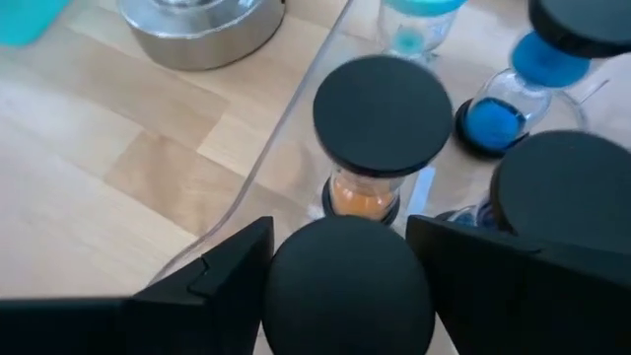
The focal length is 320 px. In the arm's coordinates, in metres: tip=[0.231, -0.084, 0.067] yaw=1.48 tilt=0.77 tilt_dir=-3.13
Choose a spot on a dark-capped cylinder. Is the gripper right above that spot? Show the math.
Dark-capped cylinder: pixel (344, 290)
Spot straight below the gripper: (345, 230)
Gap right in the picture ≈ 0.000 m
Gap up in the picture ≈ -0.020 m
Picture right, in the arm's axes = (cos(yaw), sin(yaw)) = (cos(1.48), sin(1.48)) = (0.091, 0.996)
Picture up, in the arm's axes = (-sin(yaw), cos(yaw)) = (-0.996, 0.091)
Move = gap right × picture right + gap up × picture up = 0.000 × (0.091, 0.996) + (-0.020) × (-0.996, 0.091) = (0.020, -0.002) m
Goal = tip + move = (0.231, -0.084) + (0.020, -0.002) = (0.251, -0.086) m
Distance to move = √(0.020² + (-0.002)²) = 0.02010 m
Lined up (within 0.02 m)? 0.02010 ≥ 0.02, so no
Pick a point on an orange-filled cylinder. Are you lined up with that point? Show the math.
Orange-filled cylinder: pixel (380, 124)
Spot straight below the gripper: (345, 230)
Gap right in the picture ≈ 0.012 m
Gap up in the picture ≈ 0.031 m
Picture right, in the arm's axes = (cos(yaw), sin(yaw)) = (cos(1.48), sin(1.48)) = (0.091, 0.996)
Picture up, in the arm's axes = (-sin(yaw), cos(yaw)) = (-0.996, 0.091)
Move = gap right × picture right + gap up × picture up = 0.012 × (0.091, 0.996) + 0.031 × (-0.996, 0.091) = (-0.030, 0.015) m
Goal = tip + move = (0.231, -0.084) + (-0.030, 0.015) = (0.201, -0.069) m
Distance to move = √((-0.030)² + 0.015²) = 0.034 m
Lined up (within 0.02 m)? 0.034 ≥ 0.02, so no
